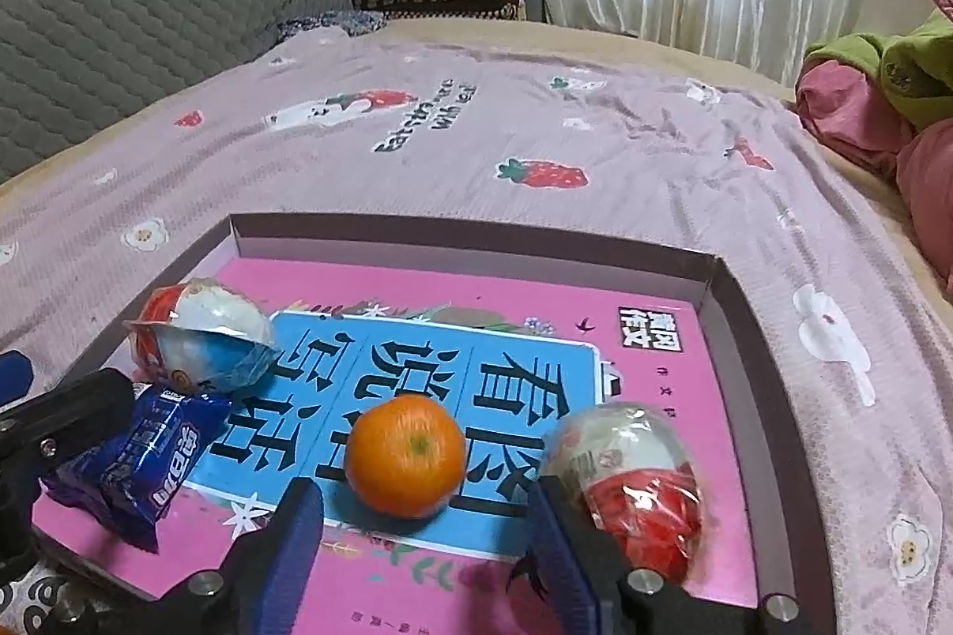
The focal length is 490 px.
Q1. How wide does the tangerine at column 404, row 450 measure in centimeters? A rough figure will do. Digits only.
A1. 4

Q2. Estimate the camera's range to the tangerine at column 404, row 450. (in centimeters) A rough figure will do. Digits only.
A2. 15

